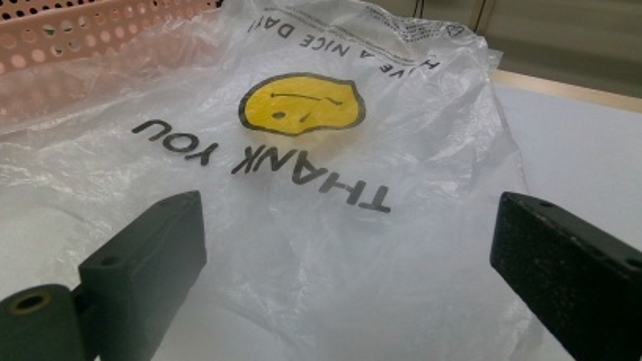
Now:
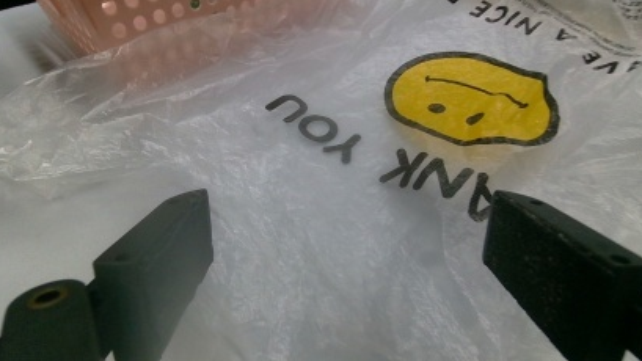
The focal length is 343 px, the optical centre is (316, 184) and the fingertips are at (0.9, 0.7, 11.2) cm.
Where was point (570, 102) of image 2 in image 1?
[374, 98]
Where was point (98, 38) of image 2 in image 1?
out of view
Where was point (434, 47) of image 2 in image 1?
[276, 71]
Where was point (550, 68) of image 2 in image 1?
[357, 76]
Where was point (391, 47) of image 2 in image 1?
[242, 75]
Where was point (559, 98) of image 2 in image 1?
[365, 96]
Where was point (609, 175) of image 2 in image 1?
[396, 140]
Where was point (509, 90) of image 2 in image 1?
[330, 95]
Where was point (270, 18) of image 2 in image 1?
[136, 60]
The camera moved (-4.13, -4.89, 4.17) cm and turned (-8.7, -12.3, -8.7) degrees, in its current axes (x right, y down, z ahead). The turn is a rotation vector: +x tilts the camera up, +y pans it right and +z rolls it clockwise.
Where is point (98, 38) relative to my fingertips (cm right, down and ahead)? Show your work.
Same point in image 1: out of view, so can't triangulate
Estimated depth ~ 22.7 cm
Right of the camera ~ -14.7 cm
Down from the camera ~ -9.8 cm
From the fingertips = (right, down, depth) - fingertips = (-14.7, -9.8, 22.7) - (0.9, 0.7, 11.2) = (-15.6, -10.5, 11.5) cm
Between the fingers? no
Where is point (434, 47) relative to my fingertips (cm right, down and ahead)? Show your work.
Same point in image 1: (276, 71)
Lens distortion: small
Without the rotation = (276, 71) rotated by (8.7, 12.3, 8.7) degrees = (373, 10)
Disparity in x = 373 - 434 = -61 px
Pixels from centre = 373 - 316 = 57 px
Depth = (focal length * move right - pixels from centre * move ahead) / disparity = (343 * (-4.13) - 57 * 4.17) / (-61) = (-1416.59 - 237.69) / (-61) = -1654.28 / (-61) = 27.1 cm
Right of the camera = (x - centre x) * depth / focal length = (434 - 316) * 27.1 / 343 = 9.3 cm
Down from the camera = (y - centre y) * depth / focal length = (47 - 184) * 27.1 / 343 = -10.8 cm
From the fingertips = (right, down, depth) - fingertips = (9.3, -10.8, 27.1) - (0.9, 0.7, 11.2) = (8.4, -11.5, 15.9) cm
Between the fingers? no
